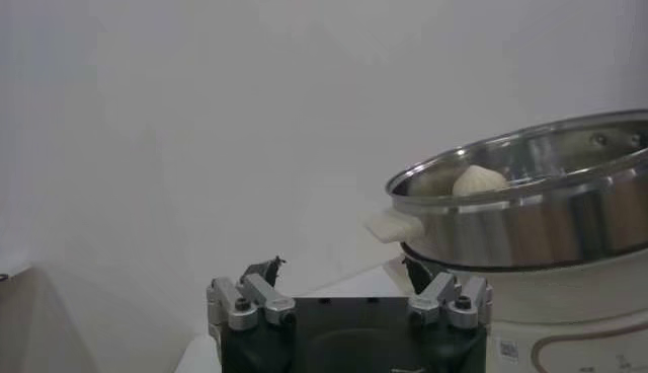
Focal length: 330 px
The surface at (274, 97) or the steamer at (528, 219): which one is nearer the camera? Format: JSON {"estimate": "steamer at (528, 219)"}
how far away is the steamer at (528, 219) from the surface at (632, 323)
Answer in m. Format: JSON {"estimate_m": 0.114}
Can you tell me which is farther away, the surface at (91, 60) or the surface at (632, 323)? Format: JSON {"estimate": "surface at (91, 60)"}
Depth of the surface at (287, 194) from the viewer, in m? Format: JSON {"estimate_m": 0.677}
